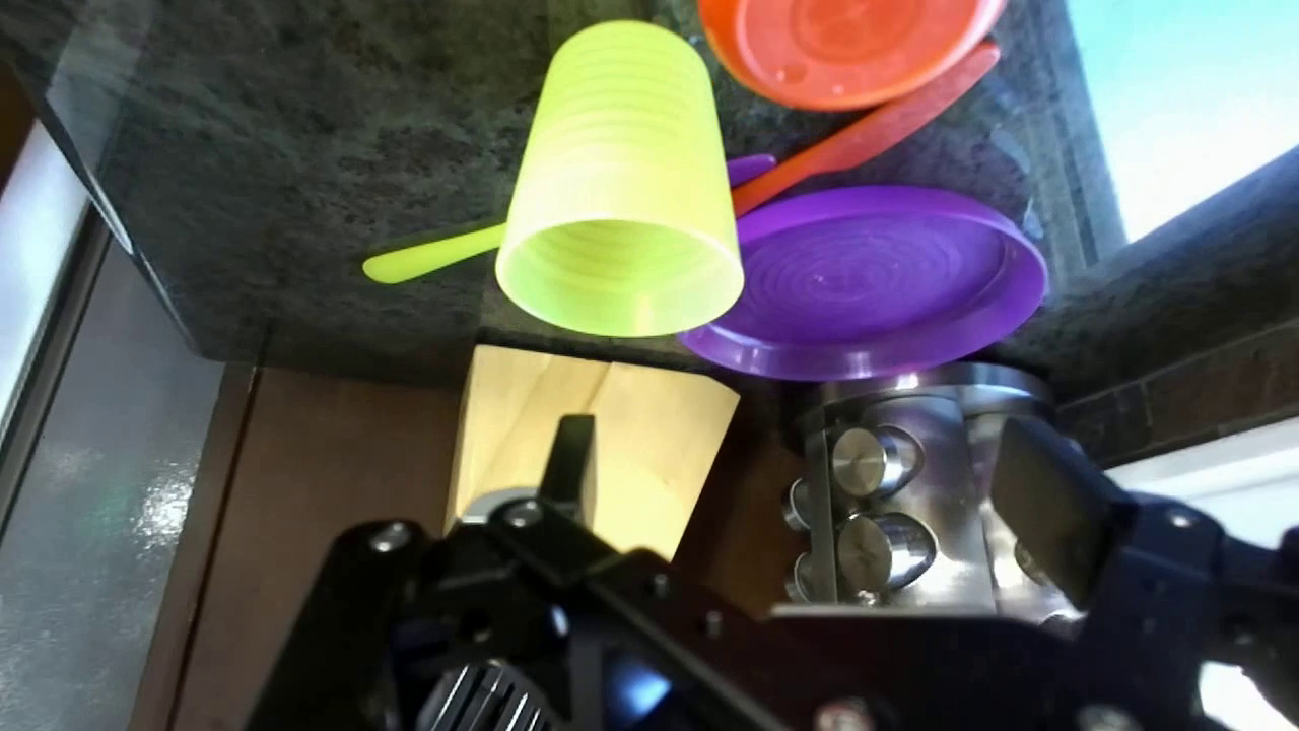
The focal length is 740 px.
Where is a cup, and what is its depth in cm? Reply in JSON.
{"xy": [620, 250], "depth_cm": 26.2}
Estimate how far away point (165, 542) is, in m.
0.503
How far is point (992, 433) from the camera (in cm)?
50.6
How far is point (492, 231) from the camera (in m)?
0.359
